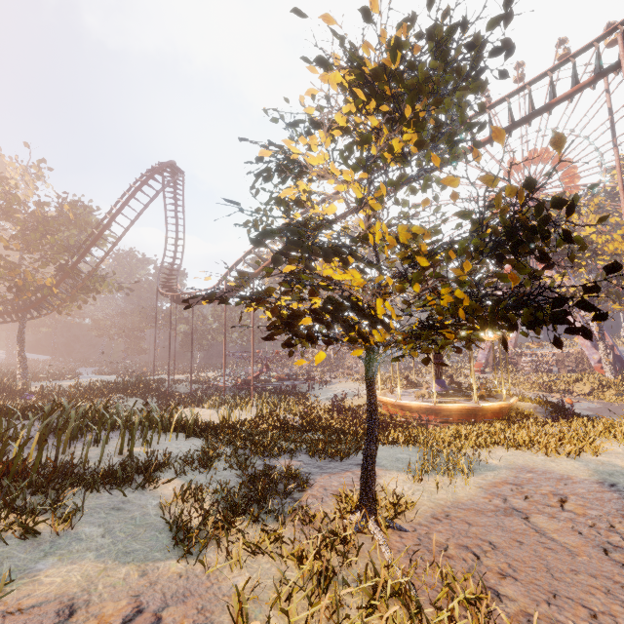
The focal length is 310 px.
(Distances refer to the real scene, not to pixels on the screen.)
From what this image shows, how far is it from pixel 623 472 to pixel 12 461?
1288 cm

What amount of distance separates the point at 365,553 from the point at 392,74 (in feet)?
20.6

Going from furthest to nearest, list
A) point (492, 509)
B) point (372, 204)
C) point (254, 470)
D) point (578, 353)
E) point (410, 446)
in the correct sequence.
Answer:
point (578, 353) → point (410, 446) → point (254, 470) → point (492, 509) → point (372, 204)

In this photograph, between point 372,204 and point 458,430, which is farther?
point 458,430

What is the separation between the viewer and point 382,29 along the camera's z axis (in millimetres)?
4137

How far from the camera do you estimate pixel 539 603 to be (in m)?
3.59

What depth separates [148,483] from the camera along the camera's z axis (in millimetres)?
5945

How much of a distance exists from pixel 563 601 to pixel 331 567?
2686 mm

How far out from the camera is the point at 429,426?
16000 millimetres

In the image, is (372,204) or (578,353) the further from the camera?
(578,353)

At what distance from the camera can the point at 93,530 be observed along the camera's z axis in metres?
4.21

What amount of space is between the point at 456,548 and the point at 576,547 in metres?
1.76

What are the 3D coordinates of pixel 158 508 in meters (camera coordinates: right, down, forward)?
(-2.52, 3.23, 5.12)

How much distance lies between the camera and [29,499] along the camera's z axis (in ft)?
14.6

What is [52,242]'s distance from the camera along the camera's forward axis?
26.9 m

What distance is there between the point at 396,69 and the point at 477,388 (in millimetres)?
21484

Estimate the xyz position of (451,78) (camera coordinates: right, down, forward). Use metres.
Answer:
(1.91, -3.19, 4.26)

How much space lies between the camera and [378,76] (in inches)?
148

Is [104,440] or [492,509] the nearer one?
[492,509]

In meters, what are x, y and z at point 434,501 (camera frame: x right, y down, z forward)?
(2.36, 3.66, 6.02)

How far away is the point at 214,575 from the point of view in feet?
12.0

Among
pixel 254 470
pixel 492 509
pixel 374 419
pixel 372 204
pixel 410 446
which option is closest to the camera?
pixel 372 204

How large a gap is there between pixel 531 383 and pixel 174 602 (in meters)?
39.7
